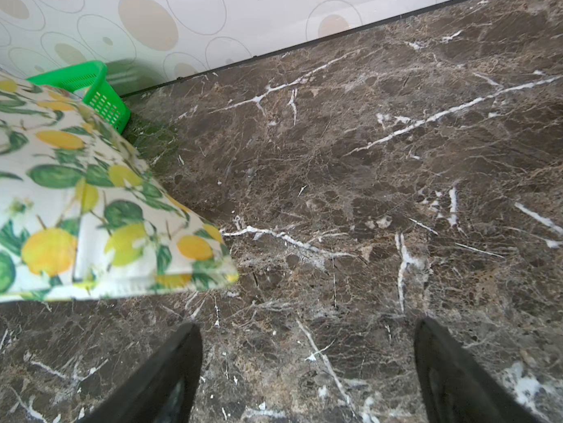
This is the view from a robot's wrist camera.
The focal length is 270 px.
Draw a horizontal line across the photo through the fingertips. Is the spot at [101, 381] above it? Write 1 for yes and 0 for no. 0.
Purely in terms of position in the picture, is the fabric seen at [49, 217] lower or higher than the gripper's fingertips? The fabric seen at [49, 217] is higher in the picture.
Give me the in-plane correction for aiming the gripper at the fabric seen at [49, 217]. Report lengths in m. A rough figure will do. Adjust 0.14 metres to the left and 0.00 metres up.
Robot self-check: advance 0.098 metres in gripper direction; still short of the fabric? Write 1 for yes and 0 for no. 0
